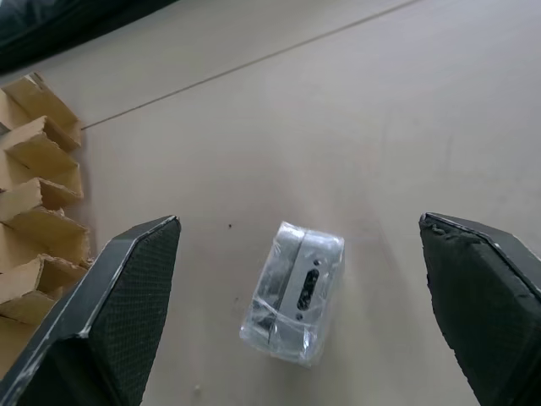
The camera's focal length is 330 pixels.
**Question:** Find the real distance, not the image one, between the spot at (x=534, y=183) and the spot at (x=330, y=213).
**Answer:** 0.083 m.

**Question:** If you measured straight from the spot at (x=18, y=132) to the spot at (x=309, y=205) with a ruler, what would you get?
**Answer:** 0.163 m.

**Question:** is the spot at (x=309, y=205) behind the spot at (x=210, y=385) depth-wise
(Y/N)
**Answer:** Y.

